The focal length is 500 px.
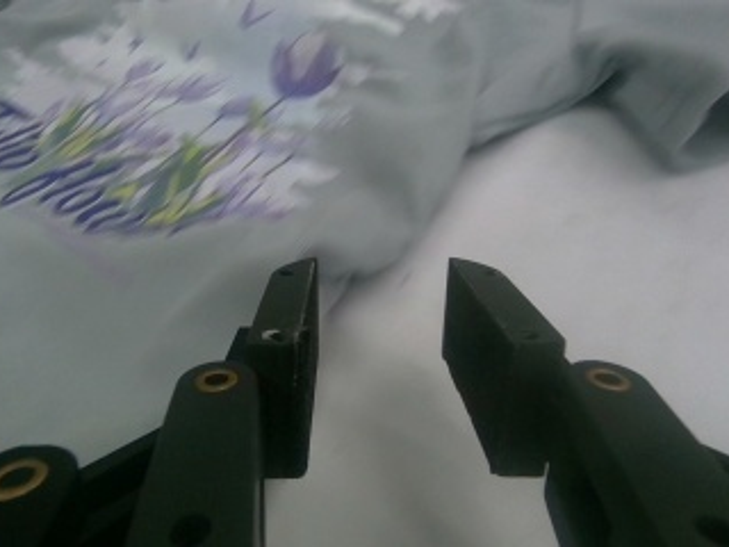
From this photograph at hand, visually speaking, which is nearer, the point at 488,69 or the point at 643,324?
the point at 643,324

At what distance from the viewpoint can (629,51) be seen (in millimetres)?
177

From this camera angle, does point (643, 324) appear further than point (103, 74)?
No

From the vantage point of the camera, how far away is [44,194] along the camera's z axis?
0.20 metres

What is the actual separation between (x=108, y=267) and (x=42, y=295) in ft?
0.08

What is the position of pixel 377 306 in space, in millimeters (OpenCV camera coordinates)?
(3, 9, 143)

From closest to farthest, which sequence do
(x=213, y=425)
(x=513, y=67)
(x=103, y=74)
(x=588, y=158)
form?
1. (x=213, y=425)
2. (x=588, y=158)
3. (x=513, y=67)
4. (x=103, y=74)

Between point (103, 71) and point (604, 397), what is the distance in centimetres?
27.7

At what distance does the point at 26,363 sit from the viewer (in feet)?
0.47

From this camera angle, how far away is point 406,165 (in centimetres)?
16.5

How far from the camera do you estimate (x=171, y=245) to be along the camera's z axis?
0.547 feet

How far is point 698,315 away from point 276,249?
11.4cm

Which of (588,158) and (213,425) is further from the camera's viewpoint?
(588,158)

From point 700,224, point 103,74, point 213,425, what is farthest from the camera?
point 103,74

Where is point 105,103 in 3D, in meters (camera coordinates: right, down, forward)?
(-0.125, -0.082, 0.231)

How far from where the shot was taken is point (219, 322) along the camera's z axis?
0.14 m

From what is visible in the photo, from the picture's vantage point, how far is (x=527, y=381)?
0.07 meters

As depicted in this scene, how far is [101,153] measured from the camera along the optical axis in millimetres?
208

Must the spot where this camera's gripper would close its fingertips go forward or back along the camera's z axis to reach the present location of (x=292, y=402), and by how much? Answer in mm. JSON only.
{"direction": "back", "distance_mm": 37}

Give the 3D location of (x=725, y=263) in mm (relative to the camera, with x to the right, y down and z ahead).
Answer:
(95, -3, 135)

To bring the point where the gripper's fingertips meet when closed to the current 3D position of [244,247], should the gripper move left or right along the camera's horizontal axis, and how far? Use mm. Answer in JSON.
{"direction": "left", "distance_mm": 42}

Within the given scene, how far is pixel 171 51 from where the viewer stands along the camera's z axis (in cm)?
24.7

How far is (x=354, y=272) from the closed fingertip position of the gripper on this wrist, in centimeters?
3.2

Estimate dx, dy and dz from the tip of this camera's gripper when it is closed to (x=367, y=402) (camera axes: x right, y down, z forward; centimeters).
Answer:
(-0.2, 2.6, 1.3)

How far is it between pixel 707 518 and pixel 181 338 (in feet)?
0.40

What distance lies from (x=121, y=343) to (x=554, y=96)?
16.9 cm

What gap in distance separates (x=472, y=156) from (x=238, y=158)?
8.9 cm
